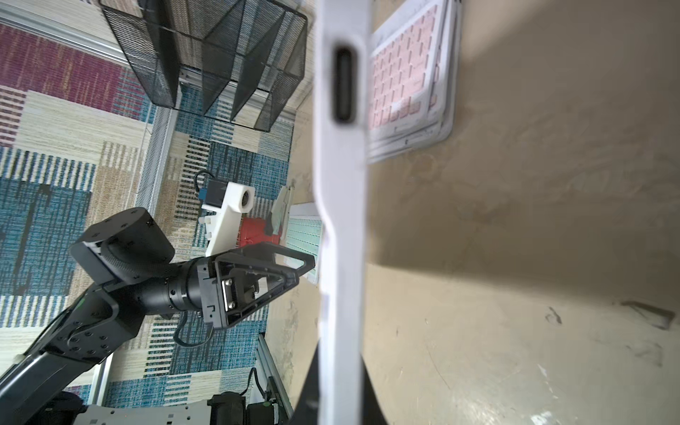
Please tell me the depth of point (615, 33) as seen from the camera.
137 mm

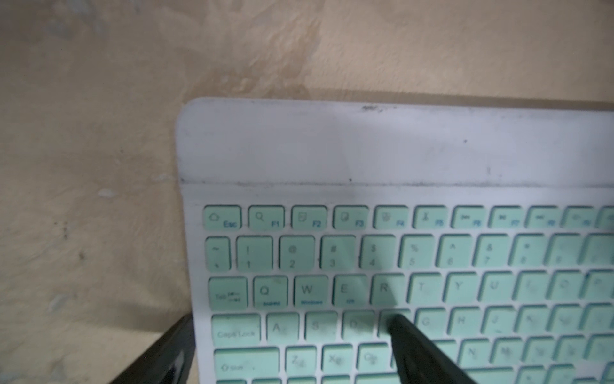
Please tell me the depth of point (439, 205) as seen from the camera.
84 mm

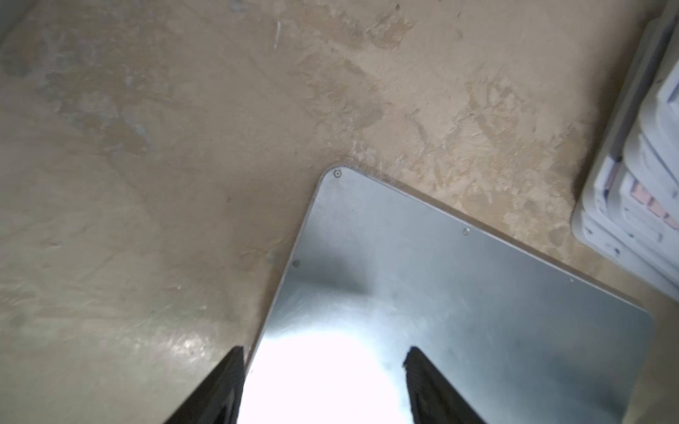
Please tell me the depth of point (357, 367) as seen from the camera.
123 mm

